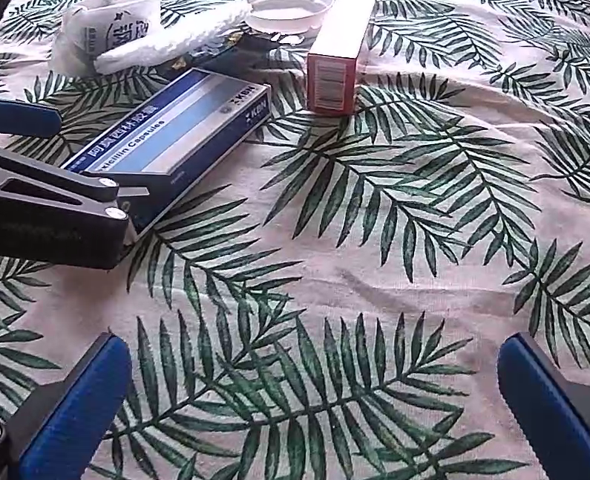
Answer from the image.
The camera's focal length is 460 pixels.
Prompt: So is pixel 381,218 further from the camera than 15 cm, would you say?
A) No
B) Yes
Response: B

Prompt: I need to know if pixel 415,445 is closer than 30 cm to the camera.
A) Yes
B) No
Response: A

Prompt: Estimate the extra distance from the camera to pixel 361,280 compared with pixel 176,432.
A) 4.5 cm
B) 3.1 cm
Response: A

Prompt: Would you say pixel 71,134 or pixel 585,23 is farther from the camera?
A) pixel 585,23
B) pixel 71,134
Response: A

Prompt: How far away from the viewer does pixel 156,238 sit?
A) 34.3 cm
B) 23.5 cm
Response: B

Prompt: how far between pixel 361,280 and pixel 381,218
A) 4.2 cm
B) 1.9 cm
C) 2.9 cm
Response: A

